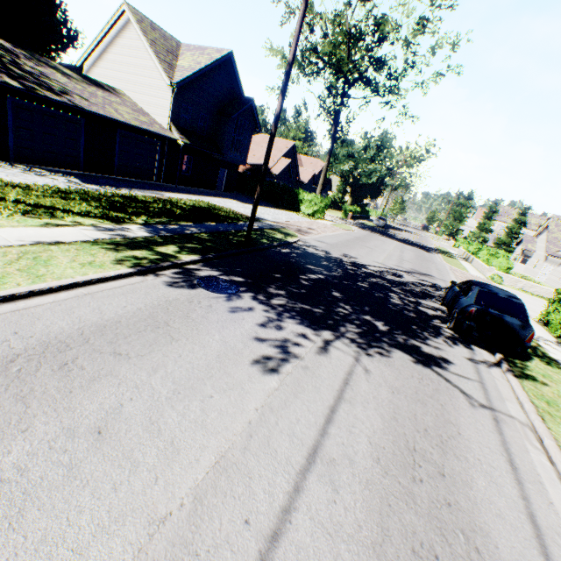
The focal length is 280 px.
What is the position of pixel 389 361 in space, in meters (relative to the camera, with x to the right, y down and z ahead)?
(2.42, 1.80, 6.23)

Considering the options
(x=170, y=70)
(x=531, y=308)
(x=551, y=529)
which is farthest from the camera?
(x=170, y=70)

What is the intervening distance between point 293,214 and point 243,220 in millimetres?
12014

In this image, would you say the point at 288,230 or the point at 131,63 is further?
the point at 131,63

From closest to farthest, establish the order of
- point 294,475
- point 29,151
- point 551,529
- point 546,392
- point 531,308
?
point 294,475 < point 551,529 < point 546,392 < point 29,151 < point 531,308

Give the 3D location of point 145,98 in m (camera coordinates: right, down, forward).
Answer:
(-10.28, -13.89, 21.42)

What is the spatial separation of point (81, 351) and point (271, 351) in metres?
3.01

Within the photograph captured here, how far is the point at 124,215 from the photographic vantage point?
10930mm

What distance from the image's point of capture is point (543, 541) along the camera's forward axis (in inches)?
131

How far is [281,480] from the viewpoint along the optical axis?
312cm

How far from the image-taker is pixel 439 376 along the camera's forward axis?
6.25 meters

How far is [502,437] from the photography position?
490cm

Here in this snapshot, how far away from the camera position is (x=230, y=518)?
8.70 feet

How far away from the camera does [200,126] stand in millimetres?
31406

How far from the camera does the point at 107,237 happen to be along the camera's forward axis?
8102mm

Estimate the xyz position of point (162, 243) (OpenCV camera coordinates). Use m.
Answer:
(-3.78, -1.19, 8.98)

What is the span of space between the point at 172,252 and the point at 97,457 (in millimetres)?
6419

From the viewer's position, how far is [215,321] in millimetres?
5770

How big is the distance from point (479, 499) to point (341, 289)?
22.6 ft

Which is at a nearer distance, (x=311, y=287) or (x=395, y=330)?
(x=395, y=330)

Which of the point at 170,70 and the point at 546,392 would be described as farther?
the point at 170,70

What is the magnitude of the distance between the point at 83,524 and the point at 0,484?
0.83m

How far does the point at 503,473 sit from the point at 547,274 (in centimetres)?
4410
